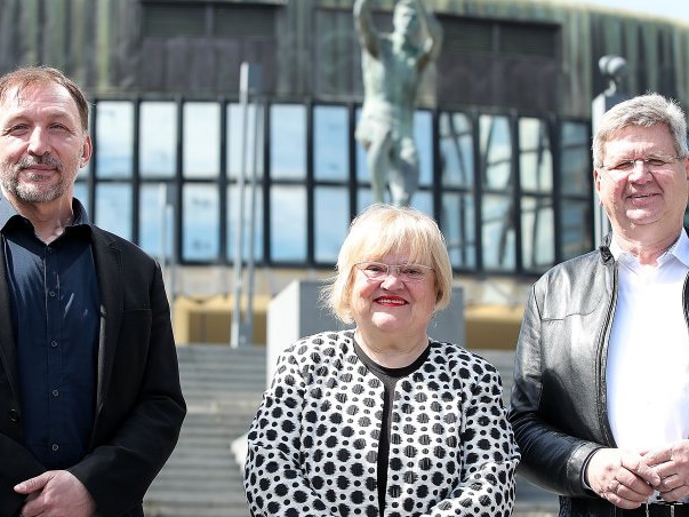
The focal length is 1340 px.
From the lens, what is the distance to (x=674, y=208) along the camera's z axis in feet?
12.7

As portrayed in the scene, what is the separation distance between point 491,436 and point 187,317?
2630 centimetres

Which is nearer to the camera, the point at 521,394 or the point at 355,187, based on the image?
the point at 521,394

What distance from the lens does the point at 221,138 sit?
97.6 ft

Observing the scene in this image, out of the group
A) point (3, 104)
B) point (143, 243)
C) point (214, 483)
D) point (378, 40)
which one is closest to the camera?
point (3, 104)

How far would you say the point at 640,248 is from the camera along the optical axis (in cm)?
392

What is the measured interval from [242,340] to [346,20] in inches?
396

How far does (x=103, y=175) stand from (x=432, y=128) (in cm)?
748

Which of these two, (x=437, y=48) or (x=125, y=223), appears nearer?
(x=437, y=48)

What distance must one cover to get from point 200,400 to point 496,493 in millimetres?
10617

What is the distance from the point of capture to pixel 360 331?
12.3 feet

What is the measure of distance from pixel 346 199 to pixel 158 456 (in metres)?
26.3

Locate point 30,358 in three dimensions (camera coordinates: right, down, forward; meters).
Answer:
(-0.83, 0.26, 3.51)

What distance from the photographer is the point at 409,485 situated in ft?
11.6

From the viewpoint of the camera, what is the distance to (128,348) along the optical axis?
3613 millimetres

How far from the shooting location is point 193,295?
28.7 metres

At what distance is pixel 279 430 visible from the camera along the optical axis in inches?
142

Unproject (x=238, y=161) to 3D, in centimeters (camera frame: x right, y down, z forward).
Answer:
(-236, -214, 2965)

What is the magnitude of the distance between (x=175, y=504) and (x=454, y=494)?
20.6 feet

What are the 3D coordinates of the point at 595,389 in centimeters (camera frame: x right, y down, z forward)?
(70, 36, 372)

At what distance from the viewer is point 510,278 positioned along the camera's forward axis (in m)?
30.2

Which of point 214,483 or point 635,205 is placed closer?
point 635,205

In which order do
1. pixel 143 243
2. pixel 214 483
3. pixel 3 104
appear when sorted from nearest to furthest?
pixel 3 104
pixel 214 483
pixel 143 243
